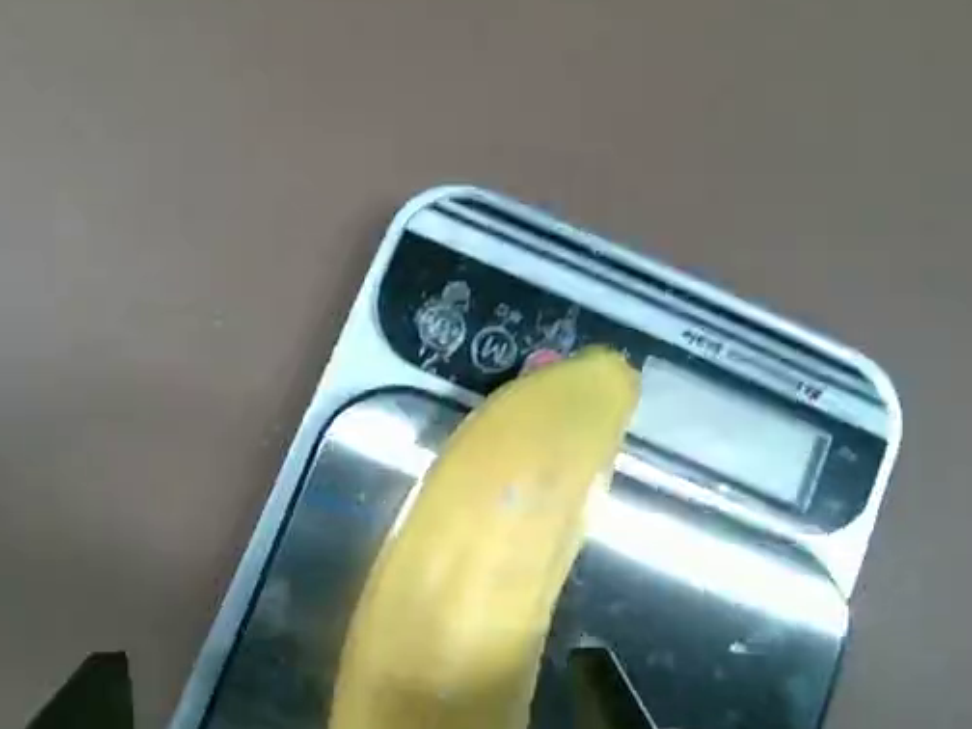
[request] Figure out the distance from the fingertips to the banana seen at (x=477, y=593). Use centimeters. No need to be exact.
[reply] 3
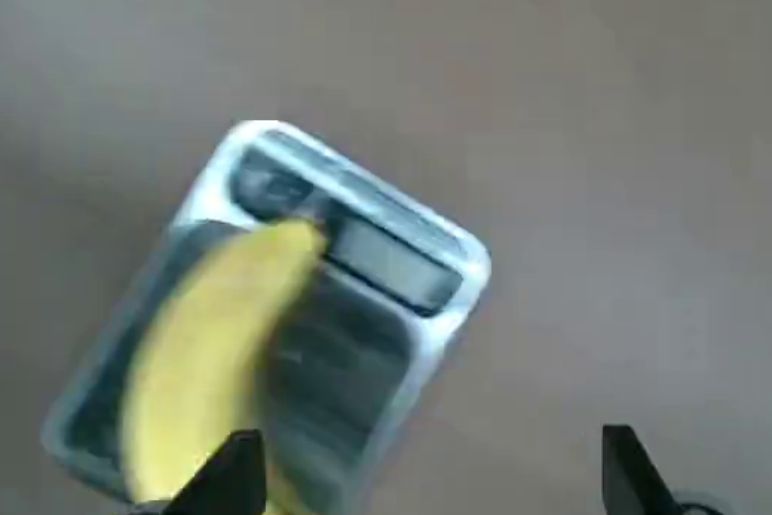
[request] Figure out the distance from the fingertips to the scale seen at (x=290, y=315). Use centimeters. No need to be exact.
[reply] 16
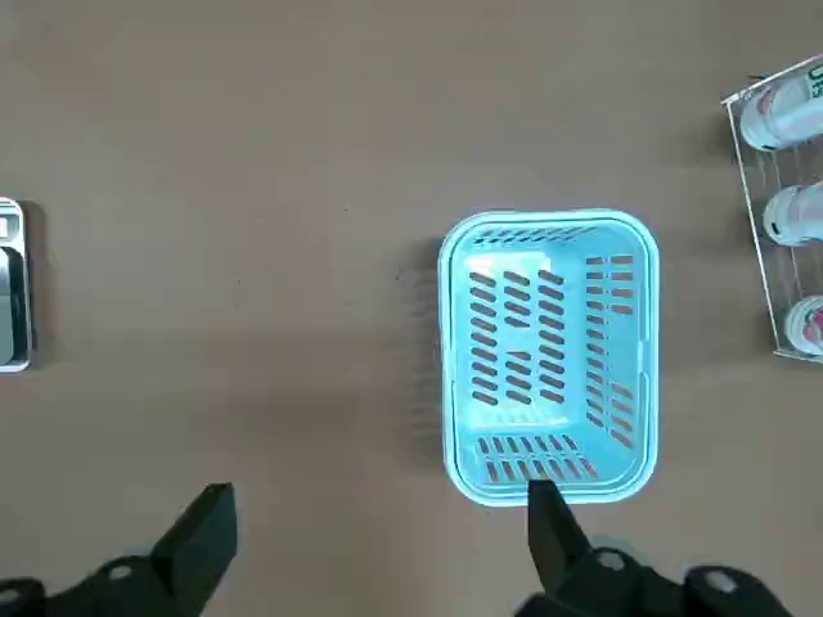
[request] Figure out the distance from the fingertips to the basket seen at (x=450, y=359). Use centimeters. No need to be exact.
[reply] 31
